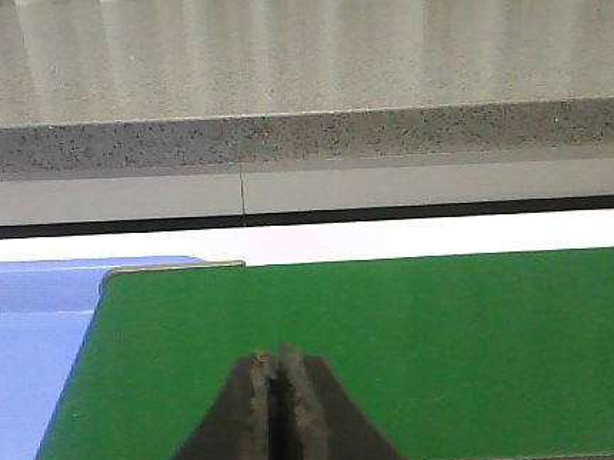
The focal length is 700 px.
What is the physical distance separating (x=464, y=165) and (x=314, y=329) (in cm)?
28.7

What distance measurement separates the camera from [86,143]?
539 mm

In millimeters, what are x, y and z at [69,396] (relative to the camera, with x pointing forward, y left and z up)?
(288, 99, -70)

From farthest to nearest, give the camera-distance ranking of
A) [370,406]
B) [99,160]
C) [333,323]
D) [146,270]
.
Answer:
[99,160], [146,270], [333,323], [370,406]

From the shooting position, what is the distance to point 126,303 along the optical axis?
349mm

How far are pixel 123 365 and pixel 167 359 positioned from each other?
19mm

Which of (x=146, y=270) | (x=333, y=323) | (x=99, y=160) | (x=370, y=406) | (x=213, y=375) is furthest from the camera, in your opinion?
(x=99, y=160)

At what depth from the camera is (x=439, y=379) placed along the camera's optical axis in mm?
290

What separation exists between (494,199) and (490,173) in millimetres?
25

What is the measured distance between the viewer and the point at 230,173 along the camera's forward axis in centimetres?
56.0

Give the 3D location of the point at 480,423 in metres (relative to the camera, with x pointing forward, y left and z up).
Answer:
(0.267, -0.065, -0.073)

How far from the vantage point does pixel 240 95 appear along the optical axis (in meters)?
0.581

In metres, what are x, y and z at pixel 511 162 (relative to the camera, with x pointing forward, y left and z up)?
(0.566, -0.162, 0.054)

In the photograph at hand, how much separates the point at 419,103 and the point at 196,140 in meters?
0.174

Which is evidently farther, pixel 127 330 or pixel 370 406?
pixel 127 330

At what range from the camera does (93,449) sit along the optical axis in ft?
0.856

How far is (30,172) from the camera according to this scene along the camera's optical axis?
1.800 feet

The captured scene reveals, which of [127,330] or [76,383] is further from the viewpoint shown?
[127,330]

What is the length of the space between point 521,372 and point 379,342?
0.198 feet

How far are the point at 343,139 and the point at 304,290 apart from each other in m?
0.221

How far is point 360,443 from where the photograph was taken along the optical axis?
0.282 ft

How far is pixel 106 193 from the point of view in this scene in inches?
22.21

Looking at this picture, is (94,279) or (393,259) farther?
(94,279)
